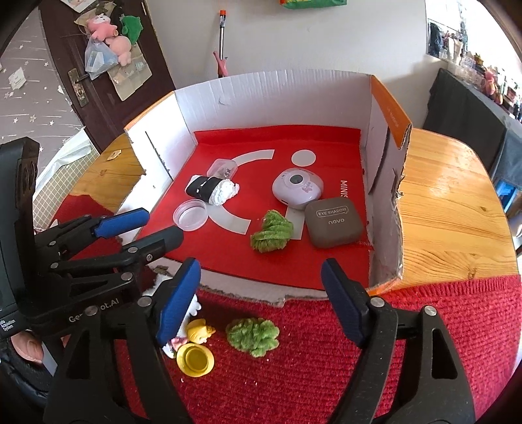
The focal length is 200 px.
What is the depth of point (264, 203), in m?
0.222
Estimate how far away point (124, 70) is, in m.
0.837
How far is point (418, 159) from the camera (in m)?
0.225
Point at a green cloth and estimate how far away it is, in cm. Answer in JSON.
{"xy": [274, 236], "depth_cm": 16.6}
